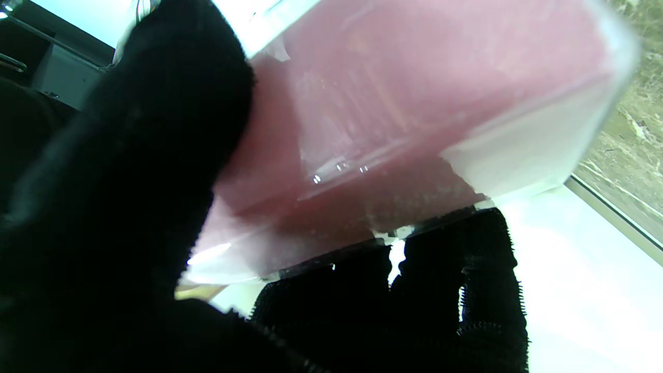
Distance from camera to pixel (9, 36) minus distance to pixel (591, 178): what is it? Answer in inches. Number only.
43.2
Pixel (586, 296) further away than pixel (104, 35)? Return a boolean.
false
depth of pixel (587, 312)
Answer in inches. Number only.
16.4
Checking: how far is pixel (542, 306) from my camera right now? Answer in inches. Number only.
17.9
